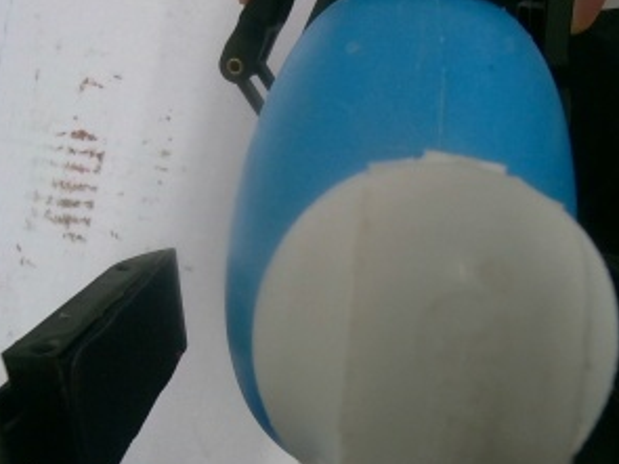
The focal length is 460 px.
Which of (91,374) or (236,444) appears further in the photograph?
(236,444)

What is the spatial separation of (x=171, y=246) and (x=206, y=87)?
0.350ft

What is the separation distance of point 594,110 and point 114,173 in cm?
36.0

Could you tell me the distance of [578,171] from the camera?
35.8 centimetres

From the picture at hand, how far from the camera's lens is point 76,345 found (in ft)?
0.21

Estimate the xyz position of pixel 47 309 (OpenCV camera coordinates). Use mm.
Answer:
(-175, 52, 312)

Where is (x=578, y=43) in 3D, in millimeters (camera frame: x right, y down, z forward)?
(215, -151, 353)

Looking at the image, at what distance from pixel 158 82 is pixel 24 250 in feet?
0.47

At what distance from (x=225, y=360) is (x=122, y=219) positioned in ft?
0.38

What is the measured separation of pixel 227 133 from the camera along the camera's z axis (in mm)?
301

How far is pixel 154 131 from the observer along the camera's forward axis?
0.30 meters

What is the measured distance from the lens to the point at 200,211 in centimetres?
30.4

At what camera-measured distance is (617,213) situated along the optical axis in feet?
1.15

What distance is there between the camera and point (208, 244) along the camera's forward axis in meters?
0.31

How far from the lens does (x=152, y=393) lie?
0.281ft

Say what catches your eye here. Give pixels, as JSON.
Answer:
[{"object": "white cap", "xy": [435, 326]}]

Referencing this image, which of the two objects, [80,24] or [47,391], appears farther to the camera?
[80,24]
